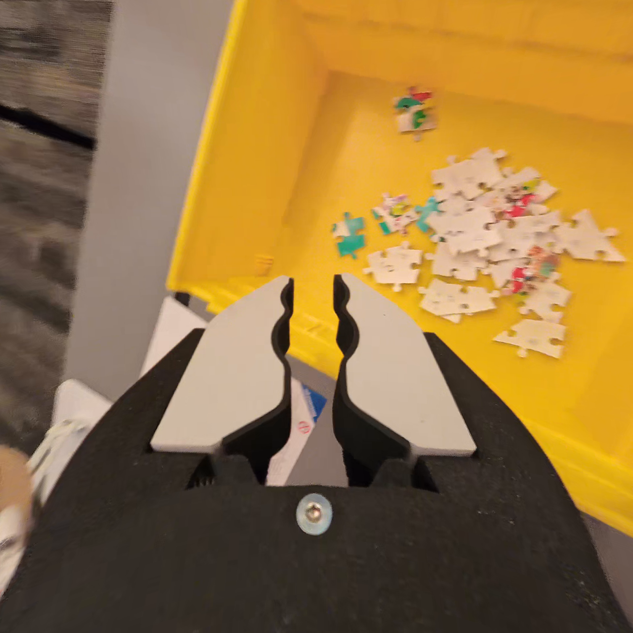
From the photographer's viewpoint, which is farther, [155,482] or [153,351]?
[153,351]

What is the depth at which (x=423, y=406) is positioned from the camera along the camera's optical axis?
0.240ft

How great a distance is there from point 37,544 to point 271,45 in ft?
0.821

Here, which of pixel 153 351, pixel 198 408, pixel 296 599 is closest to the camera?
pixel 296 599

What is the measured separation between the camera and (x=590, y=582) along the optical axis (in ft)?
0.159

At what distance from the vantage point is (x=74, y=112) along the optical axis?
1.339 m

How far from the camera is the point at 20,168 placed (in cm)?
152.5

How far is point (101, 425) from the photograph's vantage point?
0.222 feet

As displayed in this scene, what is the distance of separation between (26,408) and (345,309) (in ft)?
7.864

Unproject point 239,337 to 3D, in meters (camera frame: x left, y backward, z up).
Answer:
(0.023, -0.091, -0.006)

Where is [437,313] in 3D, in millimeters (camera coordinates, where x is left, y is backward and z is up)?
(-93, -236, 3)

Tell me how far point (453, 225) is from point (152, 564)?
237 mm

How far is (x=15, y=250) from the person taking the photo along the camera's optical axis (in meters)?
1.630

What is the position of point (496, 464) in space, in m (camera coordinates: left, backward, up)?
(-0.035, -0.062, -0.029)

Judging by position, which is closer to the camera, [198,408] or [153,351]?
[198,408]

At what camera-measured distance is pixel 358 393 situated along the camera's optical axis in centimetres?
7.6

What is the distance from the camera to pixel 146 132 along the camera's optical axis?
32.3cm

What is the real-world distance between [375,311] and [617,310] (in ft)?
0.662

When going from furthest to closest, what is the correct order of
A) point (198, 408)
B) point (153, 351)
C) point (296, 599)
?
point (153, 351), point (198, 408), point (296, 599)

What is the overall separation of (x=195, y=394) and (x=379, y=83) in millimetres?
268

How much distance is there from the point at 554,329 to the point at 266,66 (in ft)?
0.859

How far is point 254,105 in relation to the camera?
196 mm
